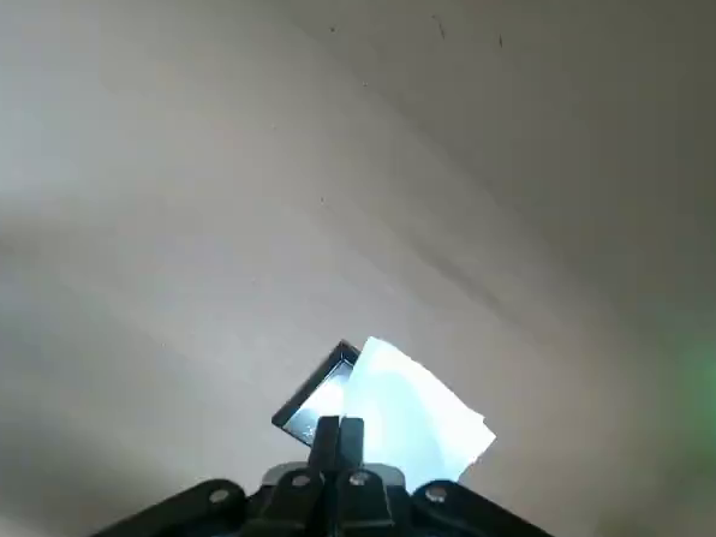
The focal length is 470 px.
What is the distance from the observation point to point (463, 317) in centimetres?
52.3

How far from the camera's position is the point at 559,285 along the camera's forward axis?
20.28 inches

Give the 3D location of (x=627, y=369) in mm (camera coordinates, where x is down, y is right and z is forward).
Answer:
(123, 330, 555)

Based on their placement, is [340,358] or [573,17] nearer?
[573,17]

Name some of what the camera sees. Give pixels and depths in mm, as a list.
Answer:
- filter paper (412, 409): 170 mm

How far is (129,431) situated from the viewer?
21.74 inches

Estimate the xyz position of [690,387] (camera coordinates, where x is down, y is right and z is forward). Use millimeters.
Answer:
(150, 418, 568)

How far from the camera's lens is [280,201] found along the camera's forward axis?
472 millimetres

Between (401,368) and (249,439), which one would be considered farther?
(249,439)

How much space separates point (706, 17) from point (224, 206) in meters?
0.50

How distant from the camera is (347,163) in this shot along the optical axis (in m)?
0.46

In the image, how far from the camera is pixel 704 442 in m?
0.60

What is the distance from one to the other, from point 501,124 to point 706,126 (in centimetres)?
21.5

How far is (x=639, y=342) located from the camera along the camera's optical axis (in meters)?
0.54

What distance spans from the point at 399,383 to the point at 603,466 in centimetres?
57.5

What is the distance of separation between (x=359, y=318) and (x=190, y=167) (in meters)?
0.23

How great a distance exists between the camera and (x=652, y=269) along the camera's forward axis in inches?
20.24

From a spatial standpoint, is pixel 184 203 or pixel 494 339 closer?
pixel 184 203
